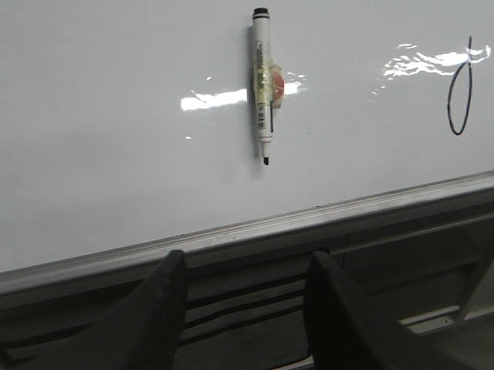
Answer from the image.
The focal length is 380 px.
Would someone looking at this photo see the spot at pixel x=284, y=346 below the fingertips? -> yes
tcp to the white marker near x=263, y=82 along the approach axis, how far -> 24.0cm
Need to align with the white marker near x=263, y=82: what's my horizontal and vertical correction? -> right: 1.8cm; up: 2.6cm
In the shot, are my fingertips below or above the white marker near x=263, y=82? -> below
